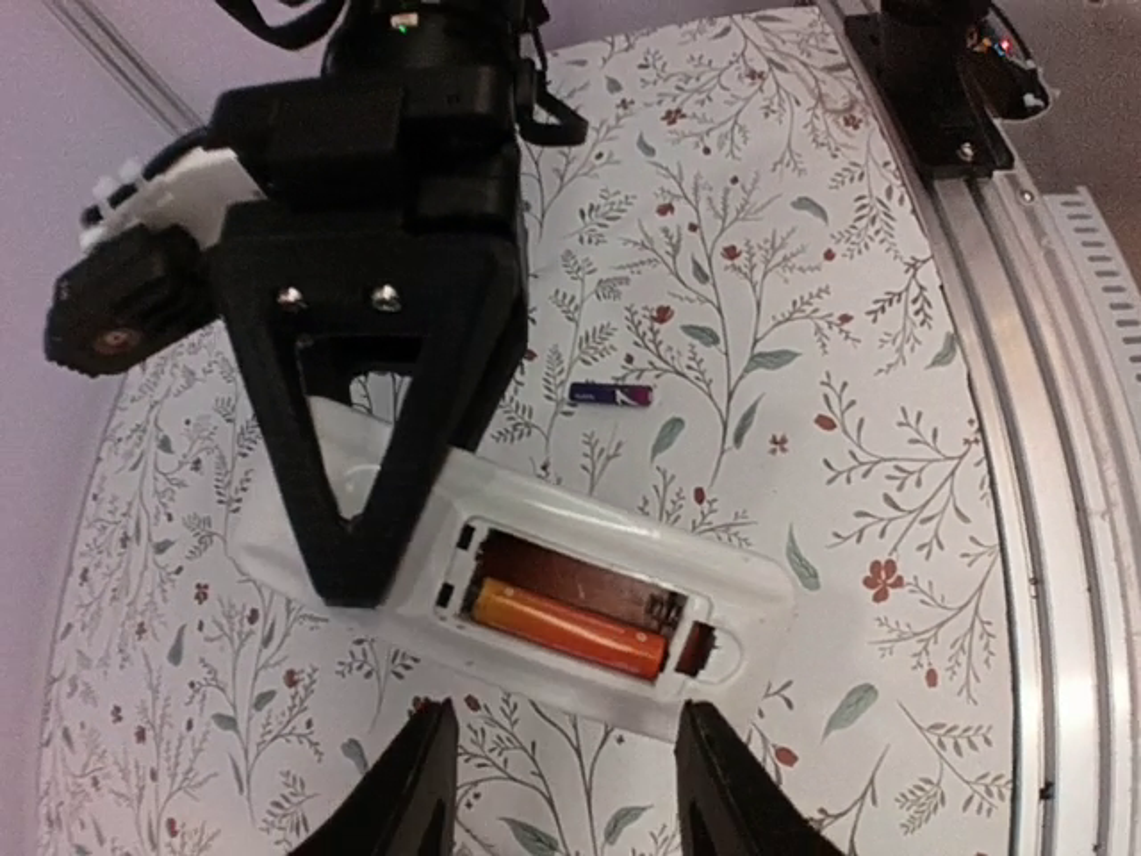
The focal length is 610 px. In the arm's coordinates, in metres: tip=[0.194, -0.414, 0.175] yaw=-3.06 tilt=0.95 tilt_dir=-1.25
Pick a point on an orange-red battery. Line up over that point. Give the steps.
Orange-red battery: pixel (608, 642)
Spot straight below the gripper: (618, 728)
Offset right in the image ≈ 0.002 m
Offset up in the image ≈ 0.019 m
Image right, in the arm's axes = (cos(yaw), sin(yaw)) = (cos(-3.06), sin(-3.06)) = (-0.997, -0.082)
Image up, in the arm's axes = (-sin(yaw), cos(yaw)) = (0.082, -0.997)
Move = offset right * image right + offset up * image up = 0.002 * (-0.997, -0.082) + 0.019 * (0.082, -0.997) = (0.000, -0.019) m
Goal = tip + move = (0.194, -0.414) + (0.000, -0.019) = (0.194, -0.433) m
Length of the move = sqrt(0.000^2 + (-0.019)^2) = 0.019 m
Lined up to begin with (within 0.02 m)? 0.019 < 0.02, so yes
